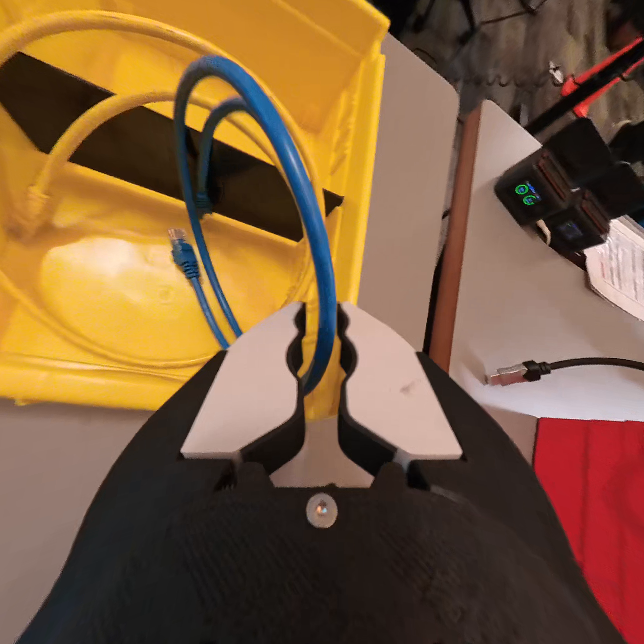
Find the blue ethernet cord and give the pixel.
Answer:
[306,195]

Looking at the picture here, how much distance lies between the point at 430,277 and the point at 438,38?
213.9 cm

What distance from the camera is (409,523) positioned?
4.9 cm

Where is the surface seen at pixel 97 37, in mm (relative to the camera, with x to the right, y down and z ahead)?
(-168, -213, 202)

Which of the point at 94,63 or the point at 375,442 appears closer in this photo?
the point at 375,442

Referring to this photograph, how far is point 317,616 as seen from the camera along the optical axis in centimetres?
3.9

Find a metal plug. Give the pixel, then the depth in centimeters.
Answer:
[516,371], 28.5 centimeters

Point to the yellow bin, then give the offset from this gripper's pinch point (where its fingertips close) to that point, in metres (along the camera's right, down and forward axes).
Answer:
[362,146], offset (0.027, -0.108, 0.033)

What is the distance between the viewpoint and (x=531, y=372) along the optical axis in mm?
281

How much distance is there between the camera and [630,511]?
217mm

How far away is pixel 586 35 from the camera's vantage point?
8.361 feet

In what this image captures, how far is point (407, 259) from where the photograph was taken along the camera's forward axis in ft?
1.003

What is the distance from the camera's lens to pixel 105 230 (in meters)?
0.192

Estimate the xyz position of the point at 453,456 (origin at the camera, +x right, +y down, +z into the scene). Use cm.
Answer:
(3.1, 3.1, 6.3)

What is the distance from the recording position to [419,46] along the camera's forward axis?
4.934 ft

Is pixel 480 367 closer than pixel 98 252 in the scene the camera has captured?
No

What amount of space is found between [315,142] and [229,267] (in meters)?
0.159

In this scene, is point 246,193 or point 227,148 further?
point 246,193

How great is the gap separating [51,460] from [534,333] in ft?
1.591

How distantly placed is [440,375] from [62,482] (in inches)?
8.93
